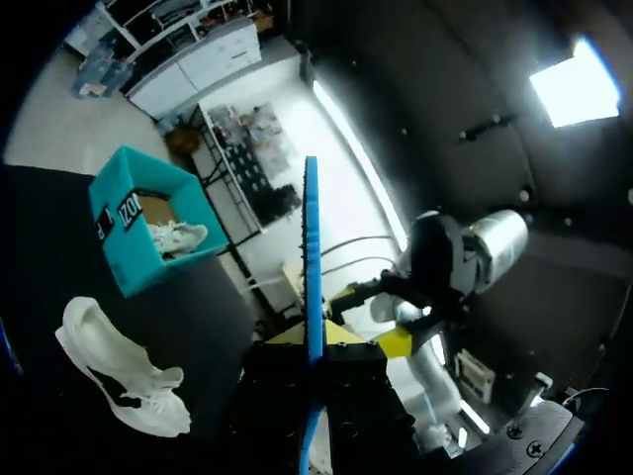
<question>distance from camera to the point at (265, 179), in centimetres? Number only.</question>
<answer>265.7</answer>
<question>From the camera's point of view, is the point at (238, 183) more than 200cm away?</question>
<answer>Yes.</answer>
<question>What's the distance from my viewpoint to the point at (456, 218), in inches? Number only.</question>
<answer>97.9</answer>
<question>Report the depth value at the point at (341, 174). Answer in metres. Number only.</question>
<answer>3.184</answer>
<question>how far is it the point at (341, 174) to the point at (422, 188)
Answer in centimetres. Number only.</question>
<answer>133.6</answer>
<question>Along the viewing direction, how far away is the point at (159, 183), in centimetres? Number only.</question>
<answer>49.5</answer>
